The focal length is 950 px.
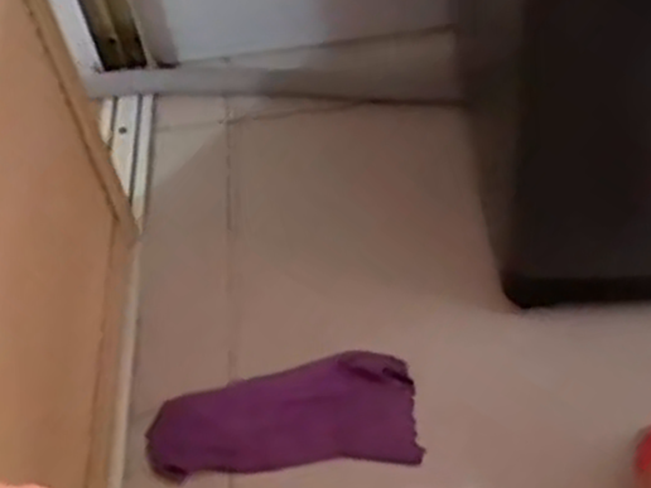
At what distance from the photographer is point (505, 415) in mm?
1344

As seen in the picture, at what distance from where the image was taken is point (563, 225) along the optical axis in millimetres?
1133

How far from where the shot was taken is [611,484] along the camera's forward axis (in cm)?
134.8

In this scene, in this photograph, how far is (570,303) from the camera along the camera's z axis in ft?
4.030

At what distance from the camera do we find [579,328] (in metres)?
1.244

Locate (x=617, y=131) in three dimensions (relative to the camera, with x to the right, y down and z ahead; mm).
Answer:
(331, -127, 1059)

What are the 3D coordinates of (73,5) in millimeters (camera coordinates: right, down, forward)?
(-407, -385, 1518)

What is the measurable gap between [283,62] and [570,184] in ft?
2.361

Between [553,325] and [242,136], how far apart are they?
598 millimetres

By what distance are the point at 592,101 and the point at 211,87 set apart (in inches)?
30.69

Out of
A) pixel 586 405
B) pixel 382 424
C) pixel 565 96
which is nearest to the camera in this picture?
pixel 565 96

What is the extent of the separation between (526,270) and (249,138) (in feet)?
1.828

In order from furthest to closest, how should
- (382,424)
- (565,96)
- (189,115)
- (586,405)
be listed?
(189,115), (586,405), (382,424), (565,96)

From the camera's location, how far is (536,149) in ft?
3.558

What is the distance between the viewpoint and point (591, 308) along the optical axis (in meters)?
1.219

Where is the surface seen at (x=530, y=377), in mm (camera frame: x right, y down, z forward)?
(278, 180, 1302)

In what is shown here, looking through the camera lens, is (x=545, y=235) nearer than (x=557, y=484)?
Yes

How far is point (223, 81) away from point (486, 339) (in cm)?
65.9

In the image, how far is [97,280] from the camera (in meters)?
1.203

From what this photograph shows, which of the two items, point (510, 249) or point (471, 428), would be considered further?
point (471, 428)

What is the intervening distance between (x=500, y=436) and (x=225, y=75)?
750mm

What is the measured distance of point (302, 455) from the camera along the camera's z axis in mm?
1132
